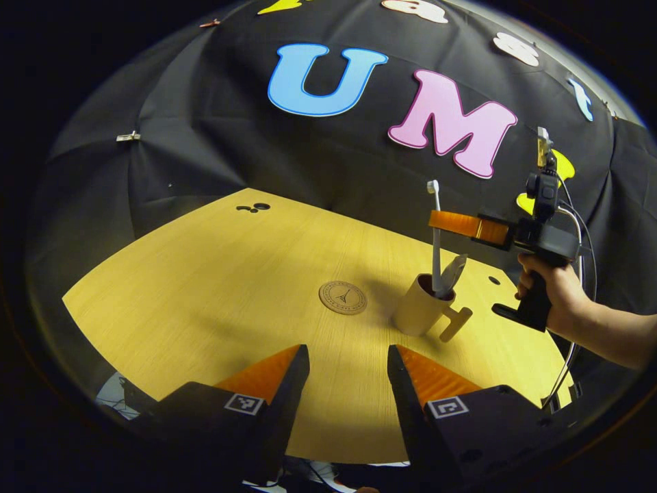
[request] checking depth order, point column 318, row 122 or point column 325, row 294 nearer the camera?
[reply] point column 325, row 294
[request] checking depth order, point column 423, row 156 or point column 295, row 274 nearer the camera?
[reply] point column 295, row 274
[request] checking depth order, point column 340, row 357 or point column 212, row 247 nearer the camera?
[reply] point column 340, row 357
